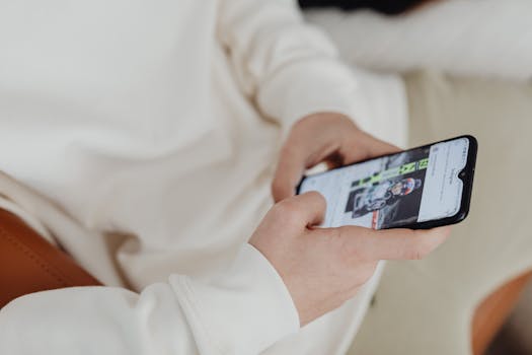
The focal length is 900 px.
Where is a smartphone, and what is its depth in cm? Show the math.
Location: (400, 188)
Endpoints: (297, 192), (473, 173)
Size in the image = √((473 − 297)² + (192 − 173)²) = 177 px
Actual size ≈ 13.5 cm
Distance = focal length × actual size ÷ size in the image = 900 × 13.5 ÷ 177 = 68.6 cm
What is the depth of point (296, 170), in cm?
77.9
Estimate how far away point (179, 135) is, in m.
0.82
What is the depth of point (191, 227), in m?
0.79
